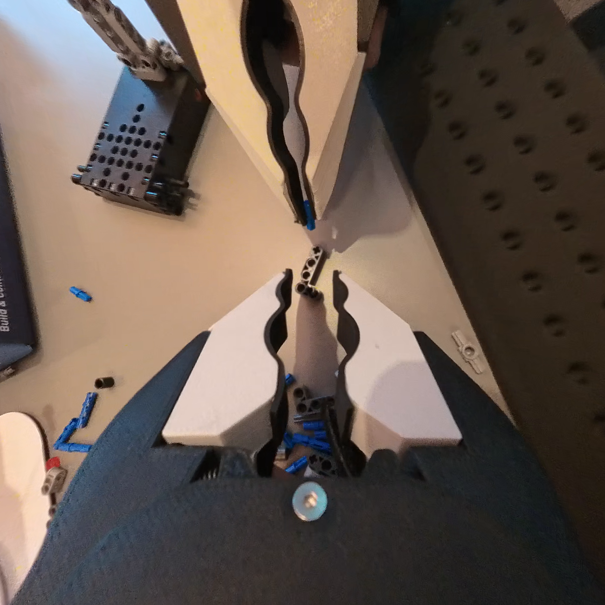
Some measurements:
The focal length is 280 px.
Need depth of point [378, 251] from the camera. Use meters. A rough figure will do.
Around 0.17 m.

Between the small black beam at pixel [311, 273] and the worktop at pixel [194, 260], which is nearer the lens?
The small black beam.

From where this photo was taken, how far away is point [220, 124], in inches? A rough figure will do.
Around 8 in.

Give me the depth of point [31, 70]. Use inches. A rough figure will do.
Around 11 in.

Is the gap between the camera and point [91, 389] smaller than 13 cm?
No.

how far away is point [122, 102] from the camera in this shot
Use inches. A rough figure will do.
Around 8 in.

